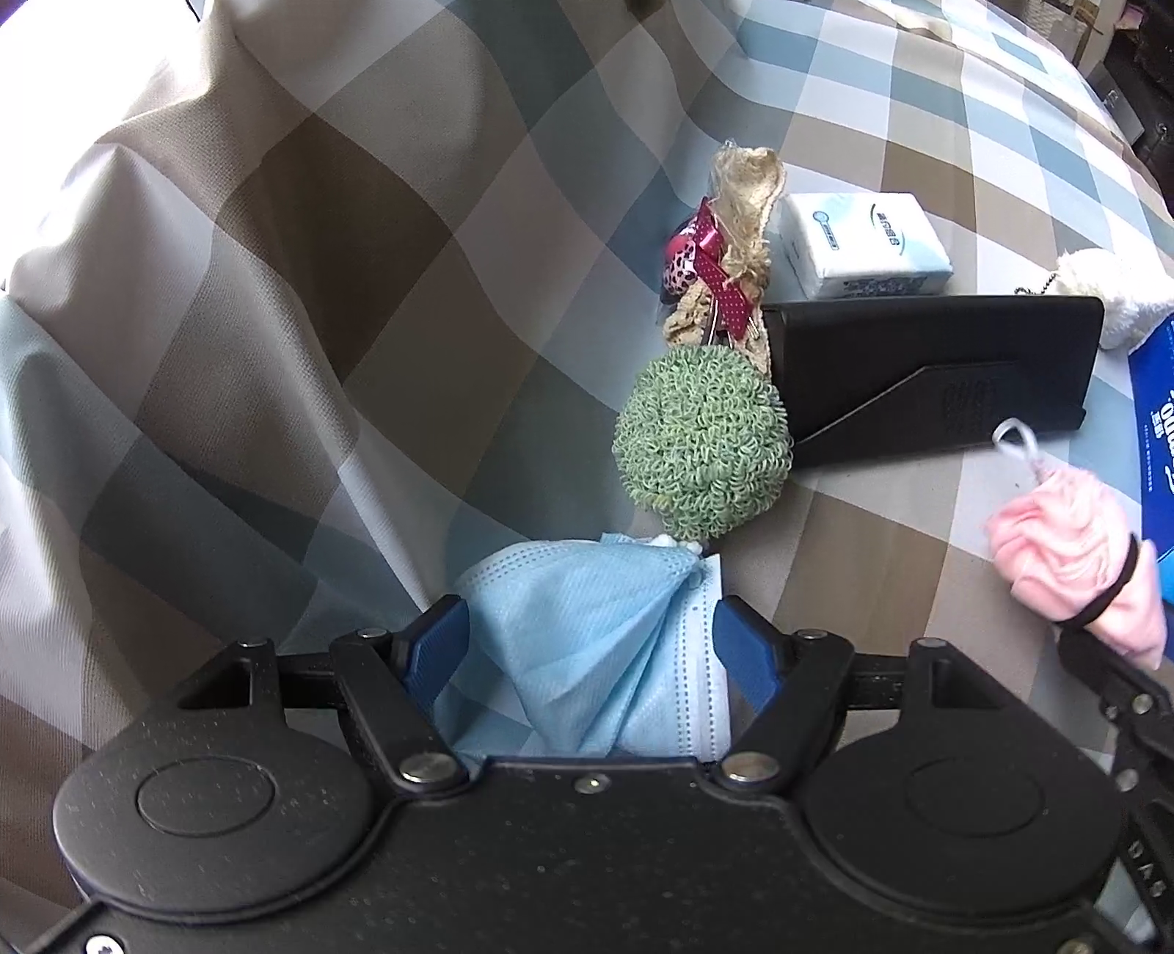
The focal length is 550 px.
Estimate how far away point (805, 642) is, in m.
0.10
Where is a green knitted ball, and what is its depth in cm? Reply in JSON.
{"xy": [703, 439], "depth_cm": 15.9}
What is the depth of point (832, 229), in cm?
20.5
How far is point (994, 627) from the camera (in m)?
0.17
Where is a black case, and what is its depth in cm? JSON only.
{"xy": [870, 376], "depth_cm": 17.2}
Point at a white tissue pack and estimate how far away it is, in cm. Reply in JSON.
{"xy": [850, 243], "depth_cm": 20.3}
